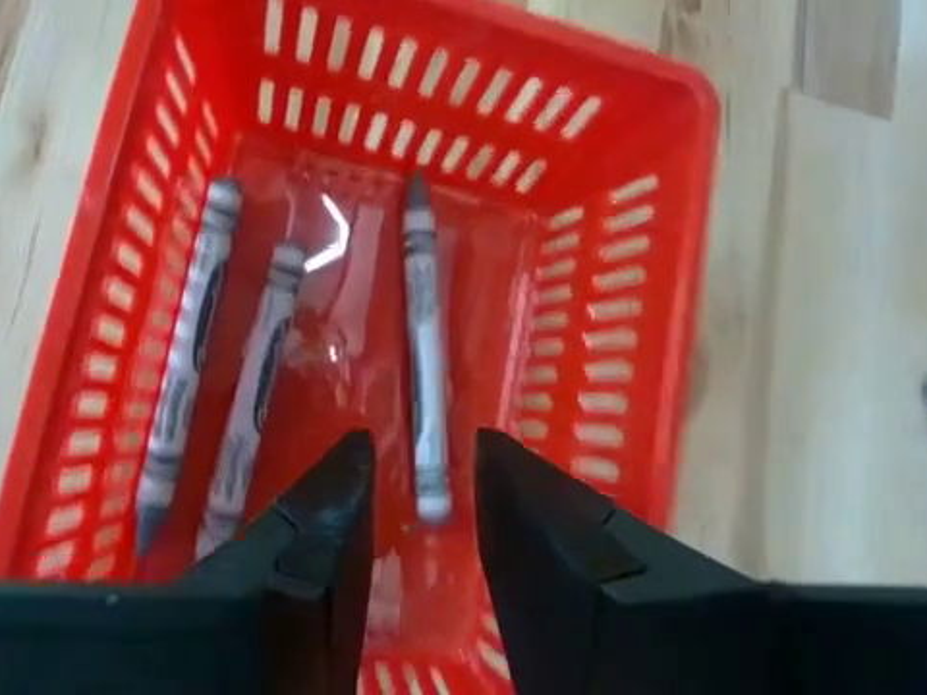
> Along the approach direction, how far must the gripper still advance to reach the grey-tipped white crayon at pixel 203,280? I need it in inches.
2.0 in or so.
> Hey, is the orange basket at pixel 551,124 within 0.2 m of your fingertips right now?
yes
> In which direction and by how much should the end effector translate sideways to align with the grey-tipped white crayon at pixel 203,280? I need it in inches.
Looks like 2.0 in to the left.
